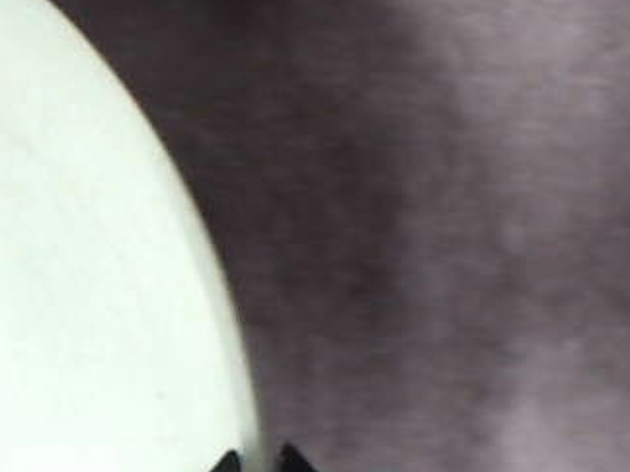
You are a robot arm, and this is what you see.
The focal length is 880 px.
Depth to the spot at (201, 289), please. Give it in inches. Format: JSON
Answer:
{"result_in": 5.7}
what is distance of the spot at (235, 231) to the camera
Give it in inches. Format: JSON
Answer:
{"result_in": 7.4}
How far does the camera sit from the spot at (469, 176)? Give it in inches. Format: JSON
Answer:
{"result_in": 6.6}
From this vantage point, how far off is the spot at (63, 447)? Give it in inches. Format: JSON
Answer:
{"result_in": 6.2}
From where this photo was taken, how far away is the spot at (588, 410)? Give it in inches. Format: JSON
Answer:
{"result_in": 6.2}
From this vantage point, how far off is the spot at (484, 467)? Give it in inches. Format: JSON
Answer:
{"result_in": 6.5}
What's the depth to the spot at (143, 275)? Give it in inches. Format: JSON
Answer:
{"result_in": 5.9}
